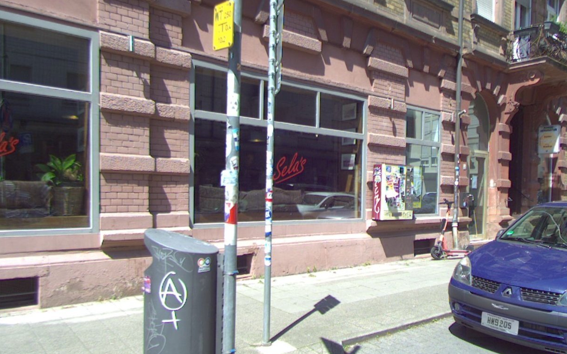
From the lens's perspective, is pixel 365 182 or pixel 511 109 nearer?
pixel 365 182

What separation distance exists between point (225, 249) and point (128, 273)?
1.43 m

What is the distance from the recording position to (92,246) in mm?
5616

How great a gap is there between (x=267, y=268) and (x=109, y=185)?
2618 millimetres

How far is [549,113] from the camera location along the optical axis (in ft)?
44.9

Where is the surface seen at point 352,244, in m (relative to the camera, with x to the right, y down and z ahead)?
(1.26, 1.18, 8.28)

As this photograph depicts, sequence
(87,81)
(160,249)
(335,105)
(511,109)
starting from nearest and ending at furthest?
(87,81)
(160,249)
(335,105)
(511,109)

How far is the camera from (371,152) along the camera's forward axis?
875 centimetres

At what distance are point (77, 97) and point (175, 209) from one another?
178cm

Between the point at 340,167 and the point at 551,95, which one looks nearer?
the point at 340,167

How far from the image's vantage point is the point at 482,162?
1163 cm

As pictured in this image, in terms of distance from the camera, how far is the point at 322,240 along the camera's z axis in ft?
25.9

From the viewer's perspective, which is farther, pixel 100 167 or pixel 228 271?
pixel 228 271

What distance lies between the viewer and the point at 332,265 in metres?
7.94

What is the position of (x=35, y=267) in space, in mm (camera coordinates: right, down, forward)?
(-2683, 957, 5202)

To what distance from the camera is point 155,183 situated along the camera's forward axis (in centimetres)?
624

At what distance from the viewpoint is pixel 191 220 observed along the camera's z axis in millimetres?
6646

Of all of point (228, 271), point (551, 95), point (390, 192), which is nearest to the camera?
point (228, 271)

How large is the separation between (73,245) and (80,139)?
1177 millimetres

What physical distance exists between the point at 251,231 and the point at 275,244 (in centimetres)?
44

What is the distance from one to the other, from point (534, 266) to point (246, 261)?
4080 mm

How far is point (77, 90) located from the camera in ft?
18.3

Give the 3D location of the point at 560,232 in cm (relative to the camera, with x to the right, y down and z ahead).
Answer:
(356, 69, 571)
